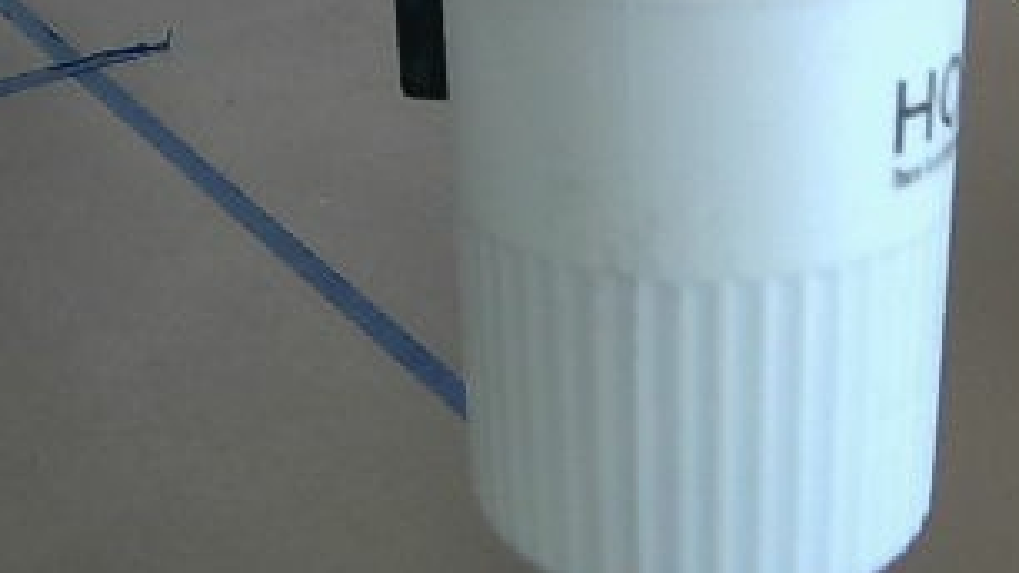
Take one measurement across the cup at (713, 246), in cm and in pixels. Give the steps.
True span ~ 7.4 cm
Edges: (462, 256), (948, 237)
Span in the image = sqrt((948 - 462)**2 + (256 - 237)**2) = 486 px
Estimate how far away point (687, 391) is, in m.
0.222
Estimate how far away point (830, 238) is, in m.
0.216
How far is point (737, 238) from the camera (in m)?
0.214
